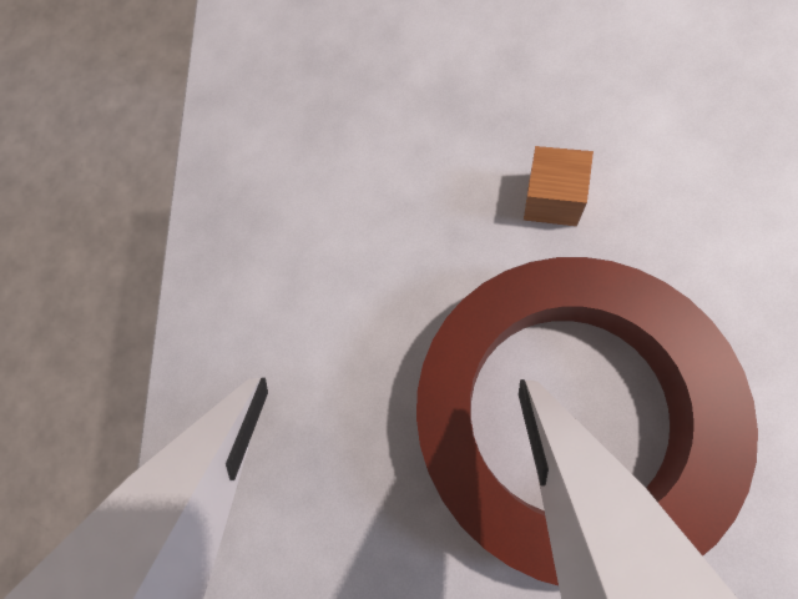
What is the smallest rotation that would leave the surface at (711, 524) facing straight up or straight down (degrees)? 0
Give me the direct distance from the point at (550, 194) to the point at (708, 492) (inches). 4.7
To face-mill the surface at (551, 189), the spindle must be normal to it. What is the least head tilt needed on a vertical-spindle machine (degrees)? 0
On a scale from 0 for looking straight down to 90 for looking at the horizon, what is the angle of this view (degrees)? 18
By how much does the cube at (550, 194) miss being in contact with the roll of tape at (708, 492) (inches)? 0.9
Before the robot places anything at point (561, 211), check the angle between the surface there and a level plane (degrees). 90
